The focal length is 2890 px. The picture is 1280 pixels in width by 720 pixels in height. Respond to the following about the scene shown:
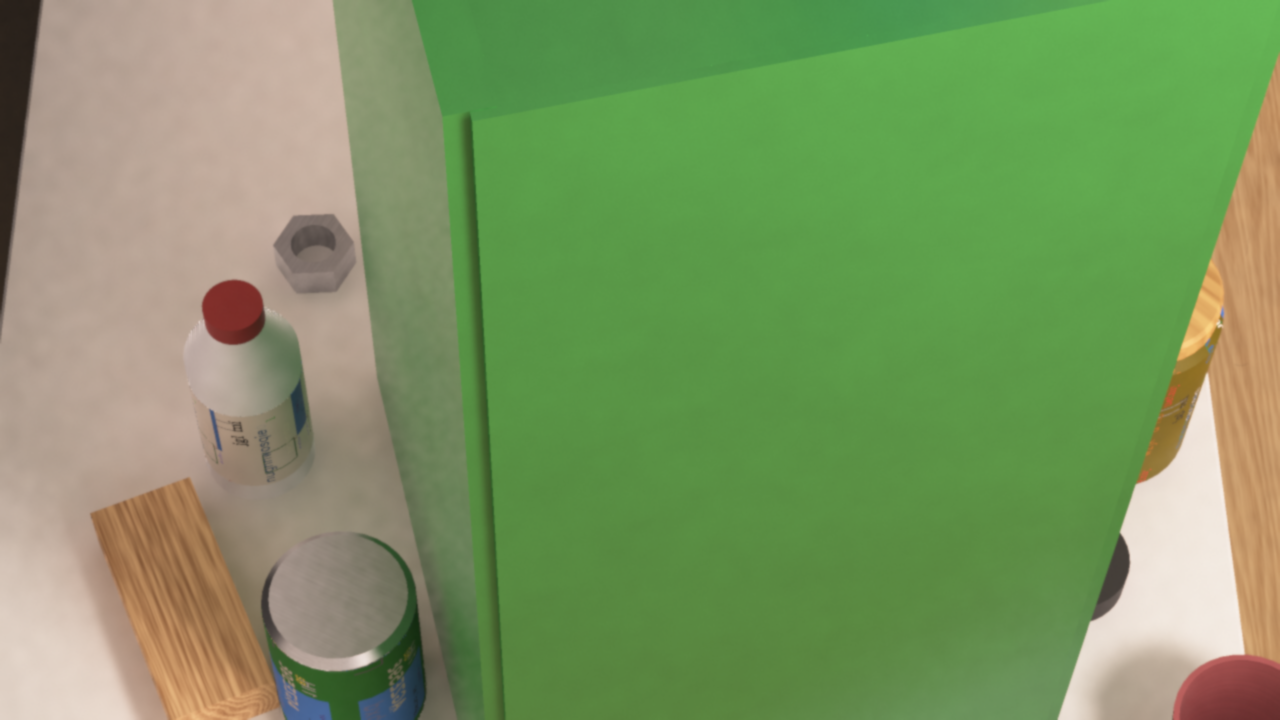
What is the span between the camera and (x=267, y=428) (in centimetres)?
146.8

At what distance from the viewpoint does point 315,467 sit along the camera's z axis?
5.043 ft

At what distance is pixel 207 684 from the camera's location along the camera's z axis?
143.6 cm

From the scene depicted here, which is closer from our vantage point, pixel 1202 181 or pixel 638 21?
pixel 638 21

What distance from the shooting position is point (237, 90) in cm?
166.7

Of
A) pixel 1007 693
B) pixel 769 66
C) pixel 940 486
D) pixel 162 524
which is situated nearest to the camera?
pixel 769 66

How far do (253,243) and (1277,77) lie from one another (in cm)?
130.4

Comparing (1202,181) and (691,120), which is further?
(1202,181)

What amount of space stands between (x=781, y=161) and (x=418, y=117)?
12.3 centimetres

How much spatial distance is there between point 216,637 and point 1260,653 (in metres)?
1.13

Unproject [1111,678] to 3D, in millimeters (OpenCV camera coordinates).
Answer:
(241, 163, 1480)

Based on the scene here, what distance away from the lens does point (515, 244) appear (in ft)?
3.08

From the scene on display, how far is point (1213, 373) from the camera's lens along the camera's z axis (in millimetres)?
2461

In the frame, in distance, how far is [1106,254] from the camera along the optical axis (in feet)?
3.40

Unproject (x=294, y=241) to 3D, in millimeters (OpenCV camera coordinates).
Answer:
(-190, -65, 1595)

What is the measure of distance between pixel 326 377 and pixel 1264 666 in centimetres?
52.1

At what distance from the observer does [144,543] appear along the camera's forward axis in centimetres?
147.7

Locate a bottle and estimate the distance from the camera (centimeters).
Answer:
(249, 394), 143.9 centimeters

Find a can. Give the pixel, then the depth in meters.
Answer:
(344, 631), 1.365 meters
